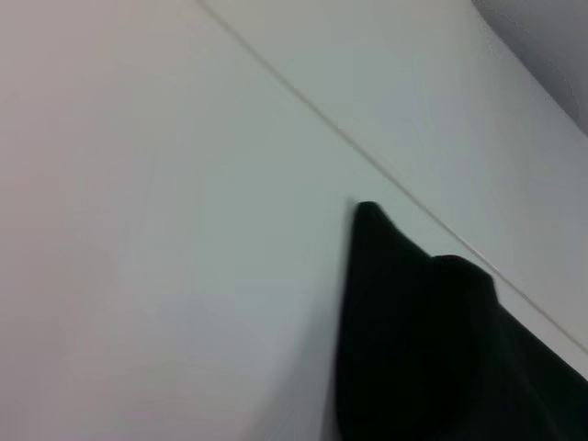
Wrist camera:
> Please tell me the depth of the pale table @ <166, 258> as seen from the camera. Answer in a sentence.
The pale table @ <166, 258> sits about 19.4 cm away.
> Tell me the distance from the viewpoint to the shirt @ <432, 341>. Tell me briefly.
Estimated at 26.2 cm.
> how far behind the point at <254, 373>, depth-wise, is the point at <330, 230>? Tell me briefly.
Roughly 7.5 cm.
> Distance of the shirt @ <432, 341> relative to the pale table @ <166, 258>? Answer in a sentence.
It's about 13.5 cm.
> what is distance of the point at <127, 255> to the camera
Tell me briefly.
18.4 cm from the camera.
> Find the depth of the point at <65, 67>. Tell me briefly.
Estimated at 20.5 cm.
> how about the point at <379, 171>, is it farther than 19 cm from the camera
yes
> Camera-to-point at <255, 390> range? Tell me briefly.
Maybe 19.2 cm.
